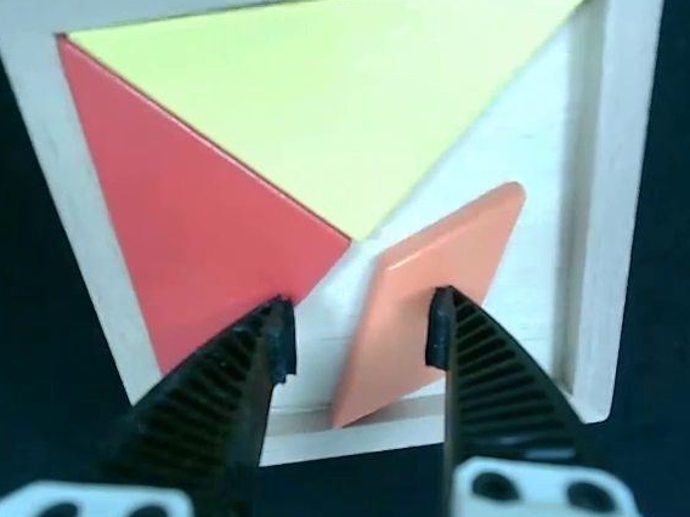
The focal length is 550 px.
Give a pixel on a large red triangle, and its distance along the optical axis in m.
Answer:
(197, 236), 0.127 m

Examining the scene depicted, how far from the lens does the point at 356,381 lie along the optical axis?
0.147m

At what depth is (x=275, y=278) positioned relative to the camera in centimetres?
13.3

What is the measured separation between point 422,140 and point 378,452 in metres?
0.093

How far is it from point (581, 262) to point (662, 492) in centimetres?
9.2

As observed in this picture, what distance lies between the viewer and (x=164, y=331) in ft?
0.454

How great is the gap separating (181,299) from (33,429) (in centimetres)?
6.2

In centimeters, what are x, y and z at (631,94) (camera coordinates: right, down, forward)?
(6.2, -3.6, 11.7)

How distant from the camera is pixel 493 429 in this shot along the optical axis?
88mm

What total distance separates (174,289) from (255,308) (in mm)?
22

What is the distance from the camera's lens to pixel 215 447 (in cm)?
8.8

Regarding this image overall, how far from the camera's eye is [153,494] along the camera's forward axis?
75mm

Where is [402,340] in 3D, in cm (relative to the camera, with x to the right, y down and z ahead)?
(1.5, 2.1, 14.3)

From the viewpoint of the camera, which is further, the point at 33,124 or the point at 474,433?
the point at 33,124

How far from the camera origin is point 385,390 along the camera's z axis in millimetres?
150

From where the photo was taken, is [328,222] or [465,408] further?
[328,222]

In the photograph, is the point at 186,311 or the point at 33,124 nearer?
the point at 33,124

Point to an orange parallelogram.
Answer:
(423, 308)

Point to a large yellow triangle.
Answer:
(355, 103)

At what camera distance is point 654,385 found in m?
0.155
